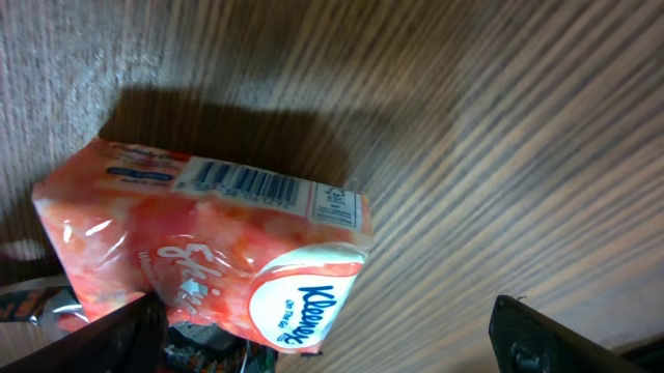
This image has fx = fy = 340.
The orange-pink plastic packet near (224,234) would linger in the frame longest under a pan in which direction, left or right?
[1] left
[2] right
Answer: 1
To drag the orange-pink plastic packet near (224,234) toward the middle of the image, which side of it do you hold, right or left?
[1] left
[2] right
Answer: 2
